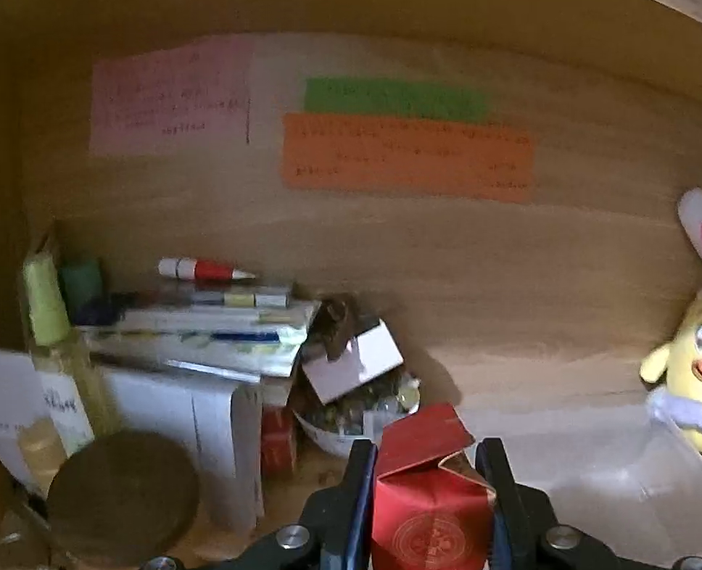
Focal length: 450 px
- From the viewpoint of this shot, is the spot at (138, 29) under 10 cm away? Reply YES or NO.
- NO
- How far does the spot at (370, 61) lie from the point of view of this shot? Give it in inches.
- 12.6 in
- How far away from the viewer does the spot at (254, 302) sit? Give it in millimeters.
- 340 mm
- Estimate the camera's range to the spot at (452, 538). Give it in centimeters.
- 7.5 cm
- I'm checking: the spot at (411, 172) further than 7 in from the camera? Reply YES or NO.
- YES
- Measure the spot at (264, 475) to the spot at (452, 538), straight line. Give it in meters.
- 0.306 m
